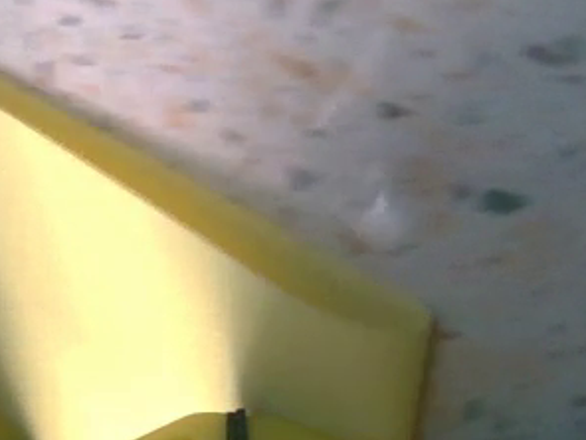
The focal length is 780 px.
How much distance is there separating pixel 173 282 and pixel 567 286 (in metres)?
0.048

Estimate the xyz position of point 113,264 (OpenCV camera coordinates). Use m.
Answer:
(-0.024, 0.006, 0.103)

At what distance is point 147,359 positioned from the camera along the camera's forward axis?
0.350ft

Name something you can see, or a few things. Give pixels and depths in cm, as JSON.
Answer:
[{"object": "paper", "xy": [109, 280], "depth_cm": 10.5}]

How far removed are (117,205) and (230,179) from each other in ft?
0.064

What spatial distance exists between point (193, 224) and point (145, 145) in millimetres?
12

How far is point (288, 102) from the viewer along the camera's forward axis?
0.075m

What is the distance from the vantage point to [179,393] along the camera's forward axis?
0.104m

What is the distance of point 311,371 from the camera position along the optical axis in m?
0.083

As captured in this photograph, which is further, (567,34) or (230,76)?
(230,76)

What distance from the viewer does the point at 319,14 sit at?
0.225ft

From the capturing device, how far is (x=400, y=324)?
0.242ft

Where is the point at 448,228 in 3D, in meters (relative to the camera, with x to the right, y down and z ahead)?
(0.013, 0.001, 0.068)

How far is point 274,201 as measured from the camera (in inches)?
3.19

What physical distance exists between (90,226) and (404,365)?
0.049 meters

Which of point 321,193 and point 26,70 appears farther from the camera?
point 26,70

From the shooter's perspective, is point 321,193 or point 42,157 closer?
point 321,193

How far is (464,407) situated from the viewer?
75 millimetres
